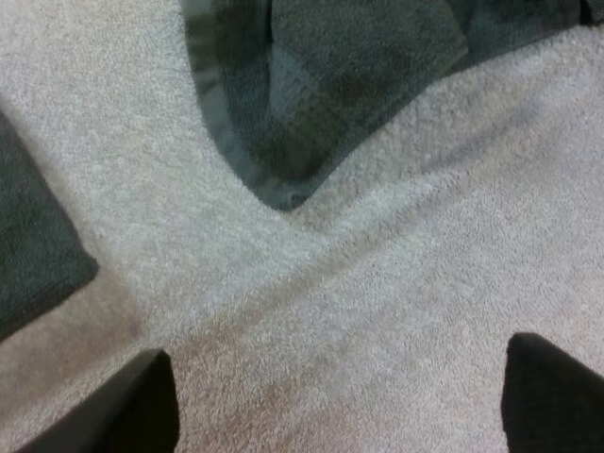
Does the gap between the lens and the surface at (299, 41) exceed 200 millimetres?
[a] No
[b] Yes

[b] Yes

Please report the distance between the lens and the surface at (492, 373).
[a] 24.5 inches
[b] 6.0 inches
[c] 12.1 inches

[c] 12.1 inches

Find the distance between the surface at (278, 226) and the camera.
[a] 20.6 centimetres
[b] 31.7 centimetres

[b] 31.7 centimetres

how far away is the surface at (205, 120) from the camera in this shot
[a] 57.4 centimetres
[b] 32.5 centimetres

[b] 32.5 centimetres

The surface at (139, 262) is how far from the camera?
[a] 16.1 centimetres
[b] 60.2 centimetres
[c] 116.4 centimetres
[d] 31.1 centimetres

[d] 31.1 centimetres

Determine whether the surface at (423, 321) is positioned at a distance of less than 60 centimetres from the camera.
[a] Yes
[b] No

[a] Yes

